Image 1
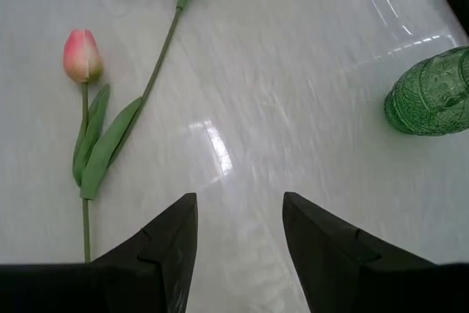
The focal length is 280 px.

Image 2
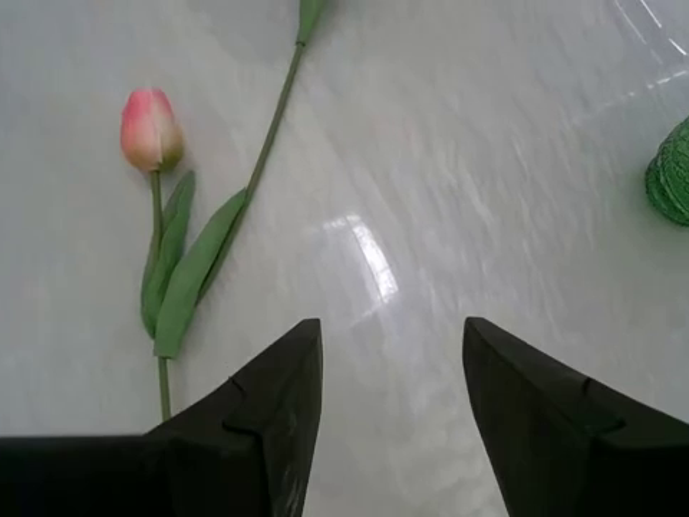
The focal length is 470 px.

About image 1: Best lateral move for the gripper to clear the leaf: right.
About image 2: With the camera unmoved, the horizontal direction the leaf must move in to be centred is right.
